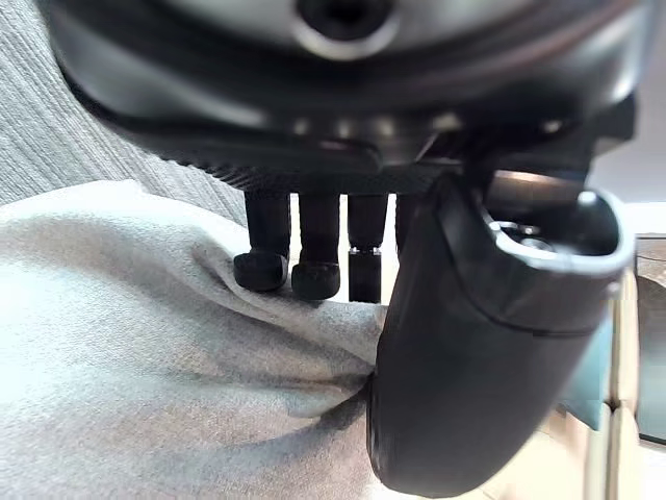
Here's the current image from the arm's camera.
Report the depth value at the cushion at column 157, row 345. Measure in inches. 3.5 in
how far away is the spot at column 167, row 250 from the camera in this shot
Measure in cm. 10.0 cm
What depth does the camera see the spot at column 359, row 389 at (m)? 0.097 m
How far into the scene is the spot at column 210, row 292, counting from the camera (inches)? 3.8 in
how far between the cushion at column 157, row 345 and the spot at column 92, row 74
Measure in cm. 6.9 cm
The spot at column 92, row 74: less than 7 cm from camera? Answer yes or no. yes
